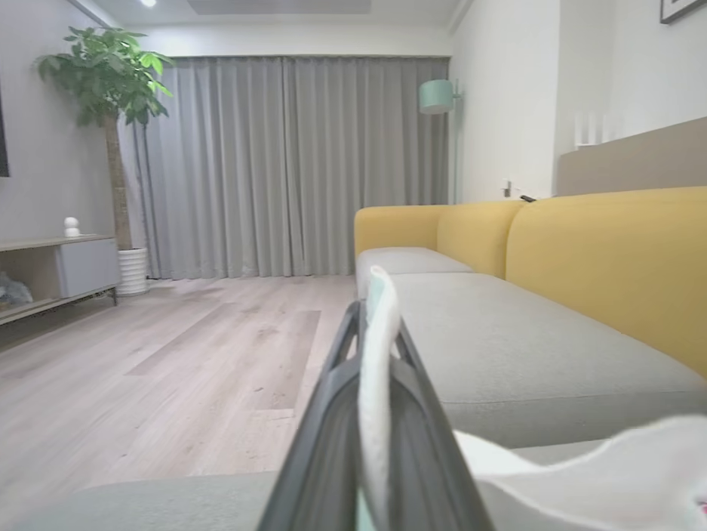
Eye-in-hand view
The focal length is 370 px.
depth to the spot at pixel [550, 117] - 1.748 meters
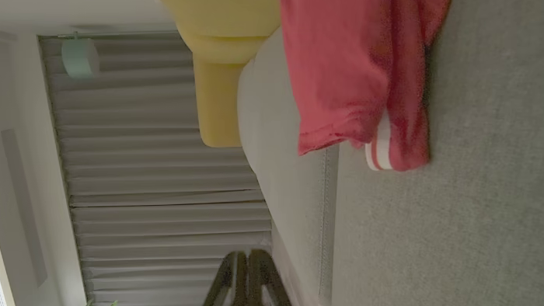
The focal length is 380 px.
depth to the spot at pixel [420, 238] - 0.212 meters
